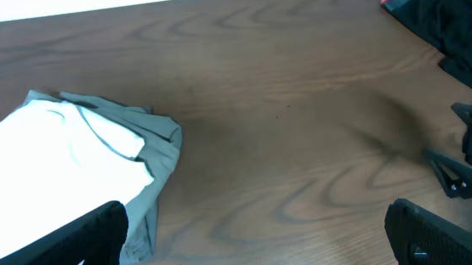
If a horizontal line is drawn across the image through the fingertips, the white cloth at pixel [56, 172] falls above it.
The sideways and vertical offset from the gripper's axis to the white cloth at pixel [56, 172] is 11.0 inches left and 6.5 inches down.
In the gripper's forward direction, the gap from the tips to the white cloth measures 9.2 inches.
